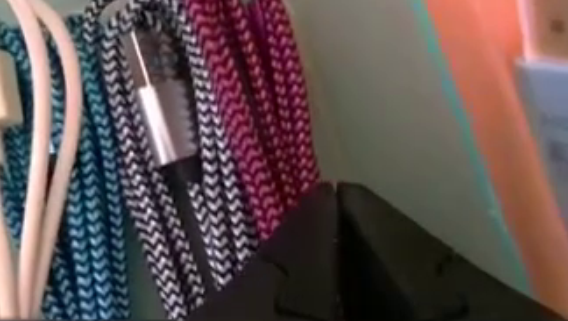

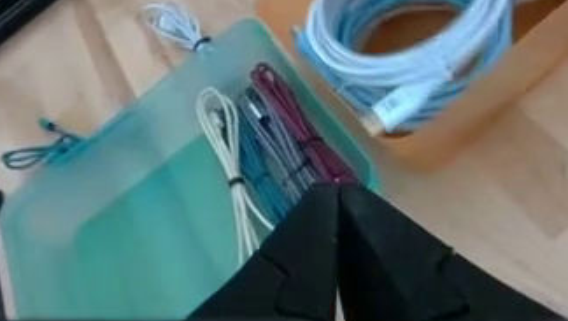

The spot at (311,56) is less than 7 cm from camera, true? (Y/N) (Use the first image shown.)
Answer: N
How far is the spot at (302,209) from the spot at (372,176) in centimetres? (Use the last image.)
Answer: Close to 32.1 cm.
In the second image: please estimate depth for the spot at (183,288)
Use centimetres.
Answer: 43.5 cm or so.
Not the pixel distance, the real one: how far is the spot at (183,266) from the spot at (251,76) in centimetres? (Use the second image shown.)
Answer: Roughly 15.8 cm.
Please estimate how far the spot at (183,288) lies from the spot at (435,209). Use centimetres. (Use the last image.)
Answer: Close to 19.3 cm.
